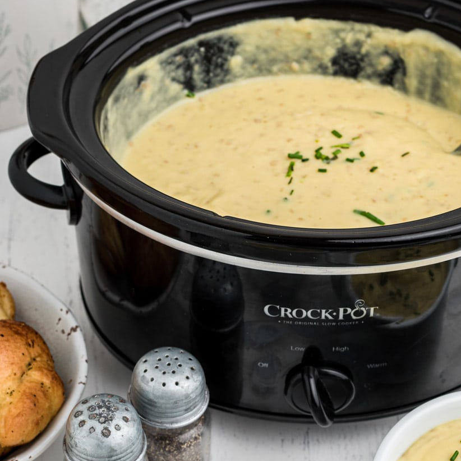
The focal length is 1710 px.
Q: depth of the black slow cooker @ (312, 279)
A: 0.881 meters
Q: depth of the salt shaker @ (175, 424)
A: 0.894 meters
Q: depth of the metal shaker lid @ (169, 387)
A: 0.884 meters
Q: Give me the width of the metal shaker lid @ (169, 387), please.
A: 0.042 meters
